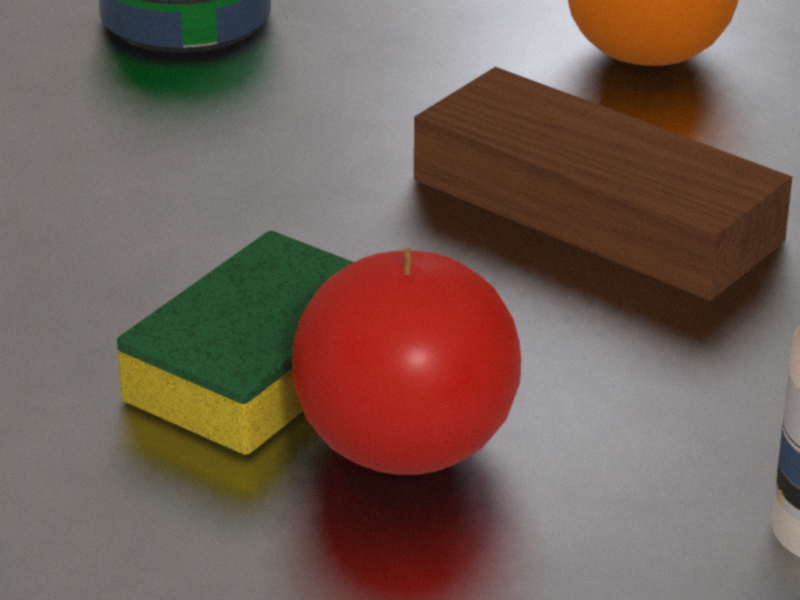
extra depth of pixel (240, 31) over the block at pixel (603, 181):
6 in.
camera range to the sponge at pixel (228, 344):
36 in.
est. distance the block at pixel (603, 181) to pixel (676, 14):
6 in.
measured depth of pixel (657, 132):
41 in.
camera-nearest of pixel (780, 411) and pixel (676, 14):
Pixel (780, 411).
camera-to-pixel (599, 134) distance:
41 in.
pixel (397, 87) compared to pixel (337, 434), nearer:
Pixel (337, 434).
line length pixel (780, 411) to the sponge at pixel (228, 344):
8 in.
